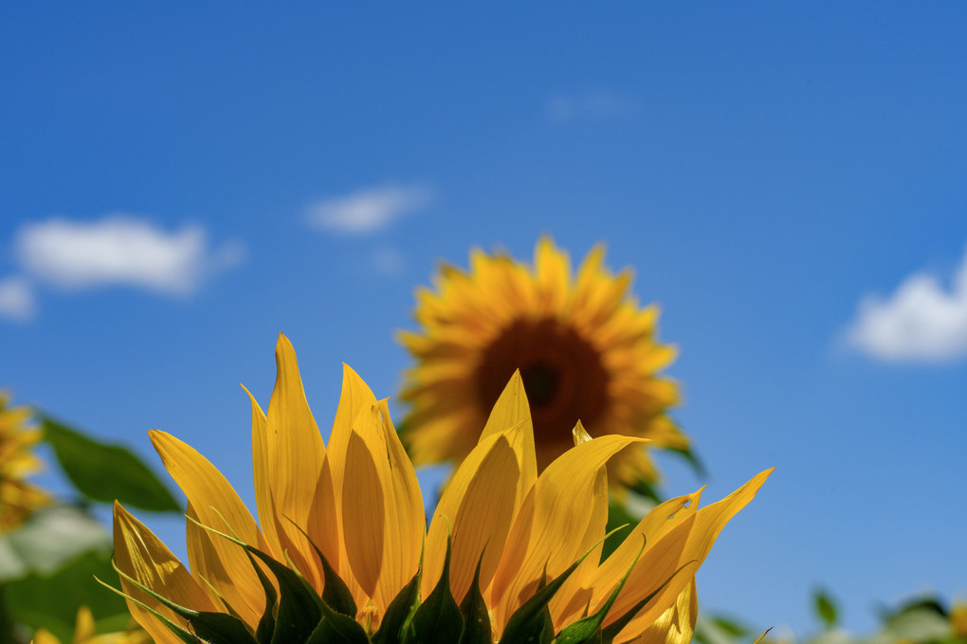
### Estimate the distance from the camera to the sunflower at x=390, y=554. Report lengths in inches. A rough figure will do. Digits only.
17

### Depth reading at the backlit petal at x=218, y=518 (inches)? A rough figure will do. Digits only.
17

